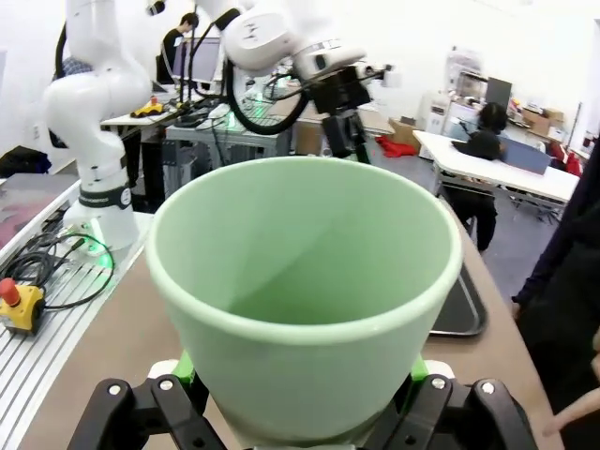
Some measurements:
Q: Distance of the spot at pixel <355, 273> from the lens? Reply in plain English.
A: The z-distance from the camera to the spot at pixel <355, 273> is 0.129m.
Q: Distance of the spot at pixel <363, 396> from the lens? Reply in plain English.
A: The z-distance from the camera to the spot at pixel <363, 396> is 0.074m.
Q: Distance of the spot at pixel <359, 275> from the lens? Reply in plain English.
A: The z-distance from the camera to the spot at pixel <359, 275> is 0.128m.
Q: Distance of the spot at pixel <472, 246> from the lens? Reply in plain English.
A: The z-distance from the camera to the spot at pixel <472, 246> is 0.637m.
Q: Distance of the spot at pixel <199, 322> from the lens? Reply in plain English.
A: The z-distance from the camera to the spot at pixel <199, 322> is 0.061m.
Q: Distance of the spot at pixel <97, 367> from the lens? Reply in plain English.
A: The z-distance from the camera to the spot at pixel <97, 367> is 0.314m.
